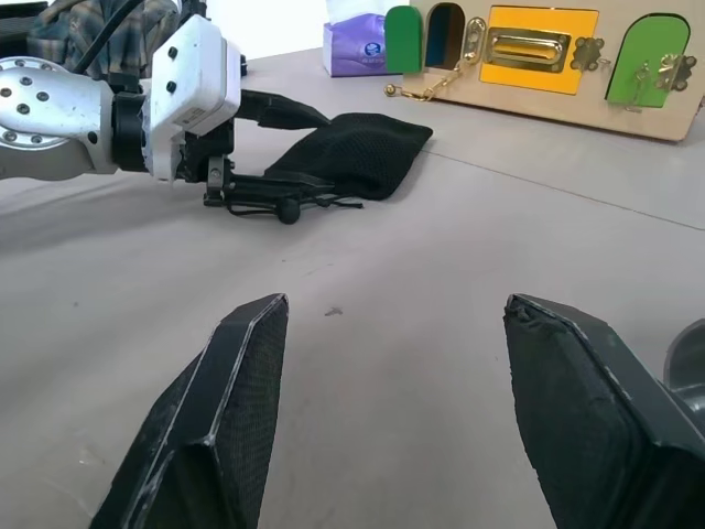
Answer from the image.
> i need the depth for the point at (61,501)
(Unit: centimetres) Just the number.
13.8
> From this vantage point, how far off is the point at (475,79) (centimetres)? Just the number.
48.4
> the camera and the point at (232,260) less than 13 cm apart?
no
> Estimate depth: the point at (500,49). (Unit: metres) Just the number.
0.453
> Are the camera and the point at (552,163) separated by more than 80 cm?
no
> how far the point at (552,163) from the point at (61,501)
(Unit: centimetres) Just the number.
38.7
